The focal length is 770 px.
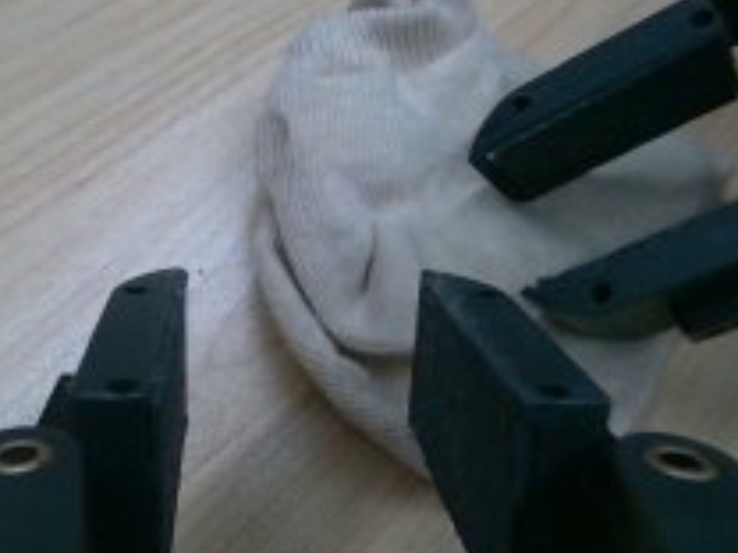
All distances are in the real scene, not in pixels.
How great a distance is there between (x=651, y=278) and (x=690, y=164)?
0.048m

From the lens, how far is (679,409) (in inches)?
5.64

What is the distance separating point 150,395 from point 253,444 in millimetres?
57

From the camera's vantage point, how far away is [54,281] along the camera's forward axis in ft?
0.440

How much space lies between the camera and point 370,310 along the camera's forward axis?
0.380 ft

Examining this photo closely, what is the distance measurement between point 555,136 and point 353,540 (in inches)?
2.93

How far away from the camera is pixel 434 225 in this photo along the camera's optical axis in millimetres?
131

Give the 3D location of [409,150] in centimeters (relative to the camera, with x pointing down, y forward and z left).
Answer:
(-2.1, 13.4, -0.6)

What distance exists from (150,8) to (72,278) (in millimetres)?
75

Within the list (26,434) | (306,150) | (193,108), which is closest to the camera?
(26,434)

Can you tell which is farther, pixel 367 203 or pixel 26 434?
pixel 367 203

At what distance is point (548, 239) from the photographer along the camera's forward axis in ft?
0.466

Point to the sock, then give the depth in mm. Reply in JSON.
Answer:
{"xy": [381, 203], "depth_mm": 128}

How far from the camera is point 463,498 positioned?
8.3 cm

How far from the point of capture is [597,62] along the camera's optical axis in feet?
0.474

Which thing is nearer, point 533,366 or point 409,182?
point 533,366

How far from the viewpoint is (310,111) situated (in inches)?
5.10

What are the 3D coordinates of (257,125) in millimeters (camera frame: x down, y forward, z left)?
(-32, 163, 24)
